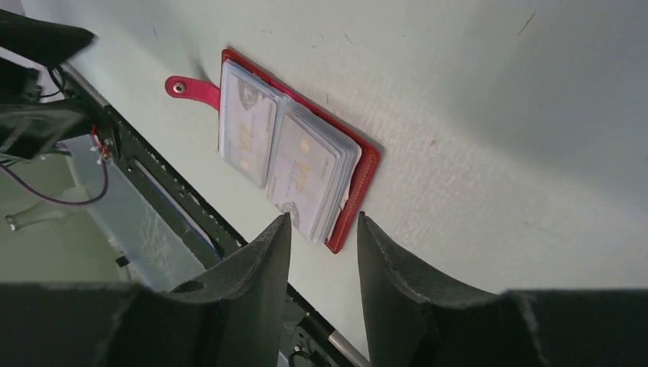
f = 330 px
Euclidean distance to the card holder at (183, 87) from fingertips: 21.6 cm
